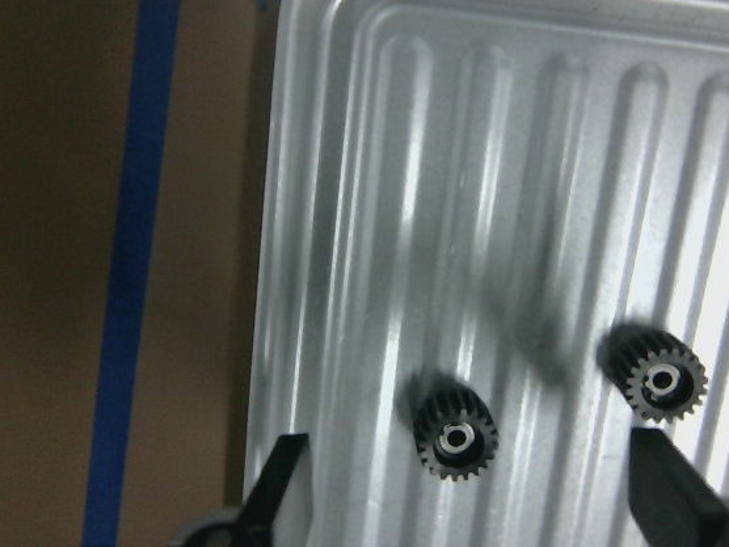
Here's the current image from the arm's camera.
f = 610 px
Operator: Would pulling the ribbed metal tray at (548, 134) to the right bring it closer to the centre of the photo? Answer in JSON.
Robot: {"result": "no"}
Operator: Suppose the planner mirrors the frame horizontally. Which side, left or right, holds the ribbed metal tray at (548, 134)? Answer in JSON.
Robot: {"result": "left"}
